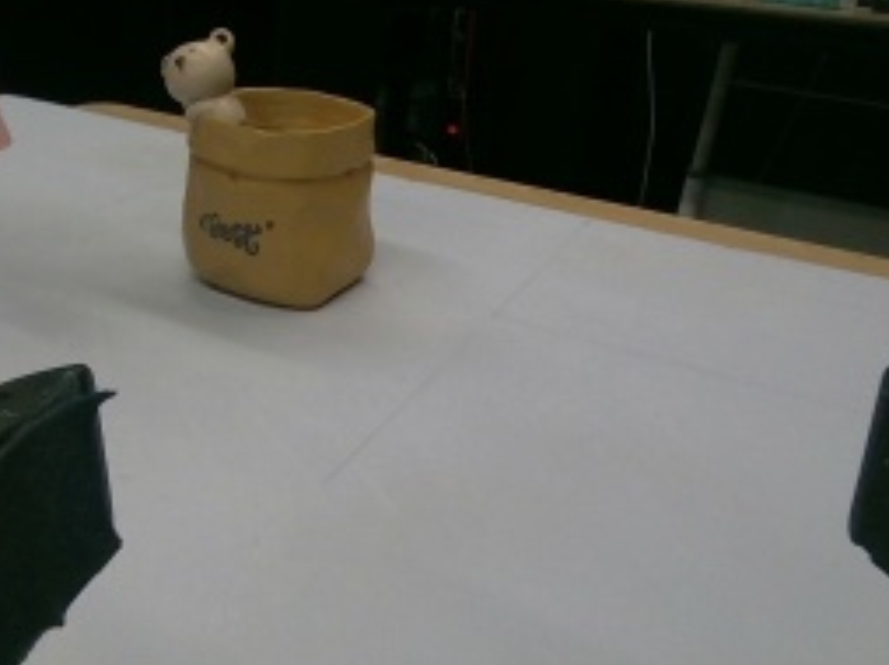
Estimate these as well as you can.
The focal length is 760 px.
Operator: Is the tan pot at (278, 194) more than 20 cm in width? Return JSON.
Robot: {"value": false}
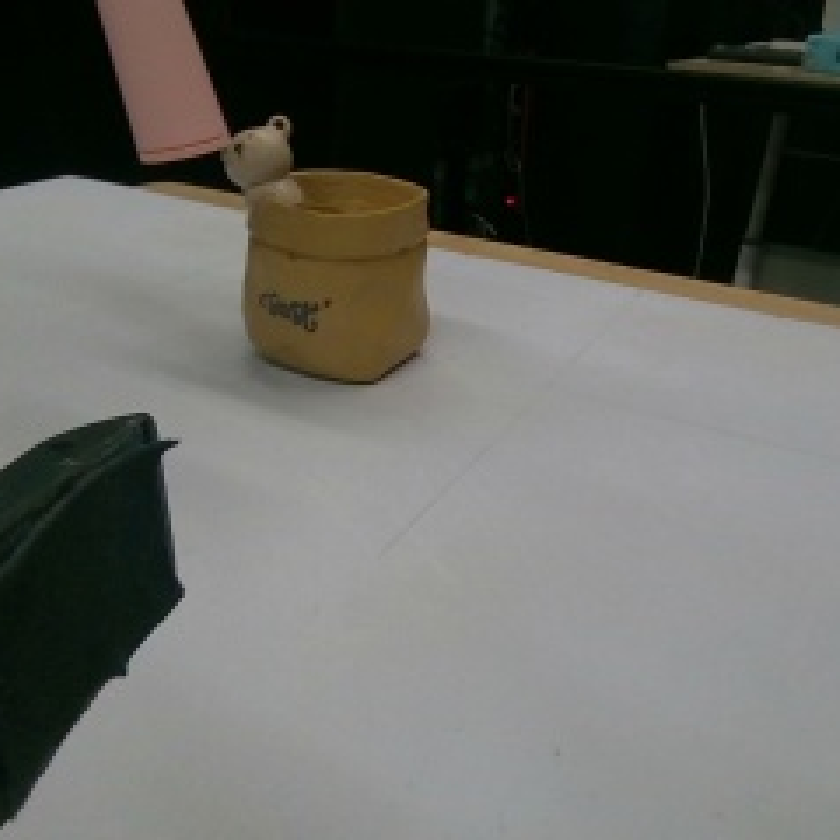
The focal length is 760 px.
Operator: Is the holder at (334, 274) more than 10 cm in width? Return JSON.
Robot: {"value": false}
